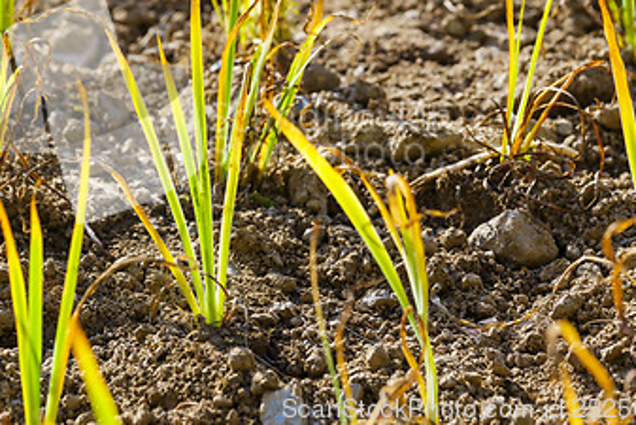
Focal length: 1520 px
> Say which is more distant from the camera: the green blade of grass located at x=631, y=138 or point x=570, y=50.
Point x=570, y=50.
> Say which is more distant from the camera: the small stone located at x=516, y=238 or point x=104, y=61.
Point x=104, y=61.
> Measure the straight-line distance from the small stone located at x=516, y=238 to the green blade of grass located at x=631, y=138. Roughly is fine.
Around 11 centimetres.
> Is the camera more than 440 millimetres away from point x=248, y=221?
Yes.
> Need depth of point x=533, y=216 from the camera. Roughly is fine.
Around 82 centimetres.
